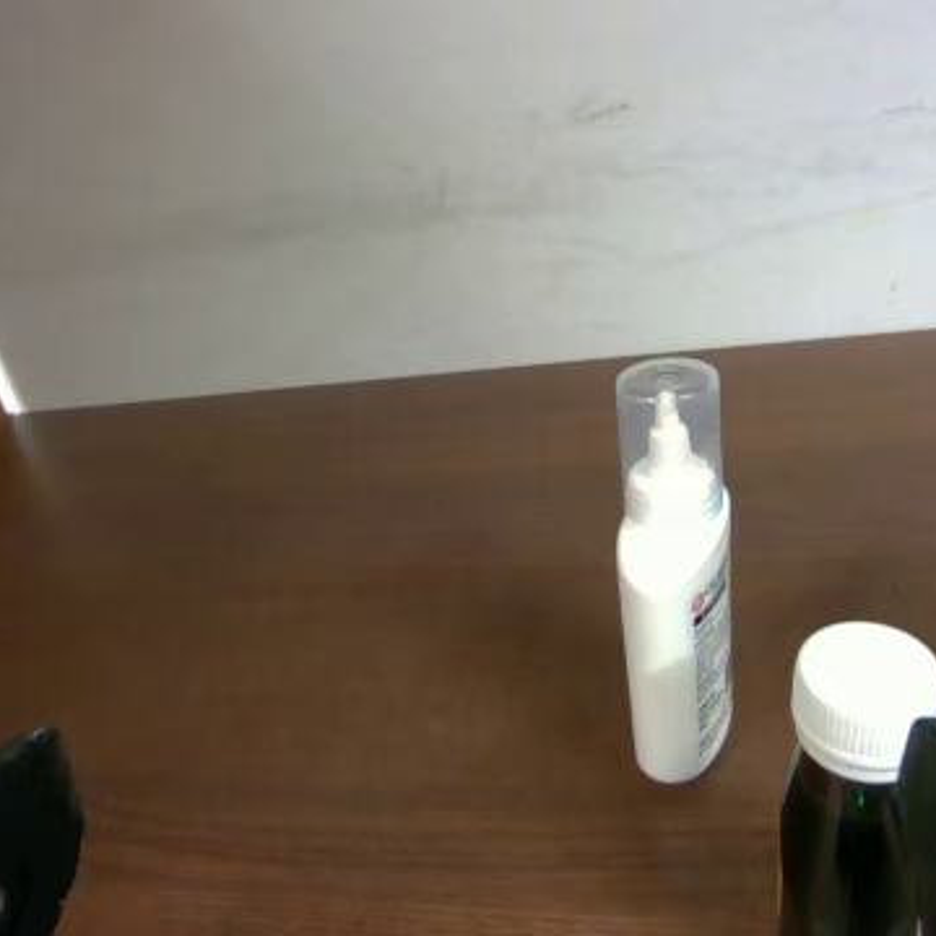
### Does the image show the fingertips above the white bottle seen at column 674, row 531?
No.

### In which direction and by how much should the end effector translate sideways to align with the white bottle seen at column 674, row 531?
Estimate: 0.053 meters right.

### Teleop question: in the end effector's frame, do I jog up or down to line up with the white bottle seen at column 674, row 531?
Move down.

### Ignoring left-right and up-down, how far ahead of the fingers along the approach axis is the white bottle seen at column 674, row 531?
Around 0.142 meters forward.

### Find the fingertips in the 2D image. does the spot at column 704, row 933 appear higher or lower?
In the 2D image, the spot at column 704, row 933 appears lower than the fingertips.

